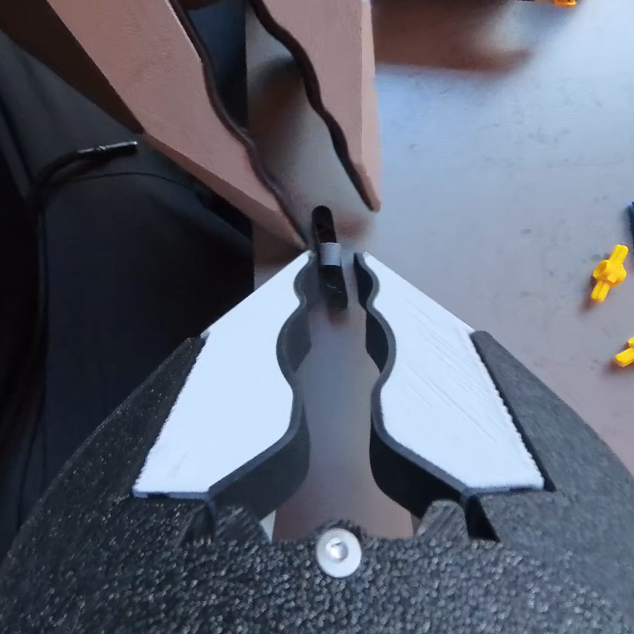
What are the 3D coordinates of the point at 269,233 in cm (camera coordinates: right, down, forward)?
(-1.8, -3.3, 15.5)

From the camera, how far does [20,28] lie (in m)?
0.096

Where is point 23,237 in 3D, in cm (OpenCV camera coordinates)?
(-16.2, -4.5, 23.1)

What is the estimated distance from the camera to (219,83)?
0.563 feet

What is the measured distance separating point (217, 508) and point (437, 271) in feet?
0.386

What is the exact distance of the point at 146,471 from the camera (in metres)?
0.068

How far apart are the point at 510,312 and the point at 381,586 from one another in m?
0.126

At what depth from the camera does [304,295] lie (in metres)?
0.111

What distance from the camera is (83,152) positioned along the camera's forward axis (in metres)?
0.241

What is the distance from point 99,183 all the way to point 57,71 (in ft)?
0.524

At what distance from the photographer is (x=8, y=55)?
0.784ft

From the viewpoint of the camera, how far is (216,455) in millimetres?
70

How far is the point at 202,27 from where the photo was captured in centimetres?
16.7

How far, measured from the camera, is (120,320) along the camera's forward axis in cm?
24.0

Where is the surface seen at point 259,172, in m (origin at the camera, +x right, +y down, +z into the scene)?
(-0.017, -0.045, 0.123)

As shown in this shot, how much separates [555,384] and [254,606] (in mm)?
141

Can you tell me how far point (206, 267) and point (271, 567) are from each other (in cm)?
21.1

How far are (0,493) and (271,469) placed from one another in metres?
0.249
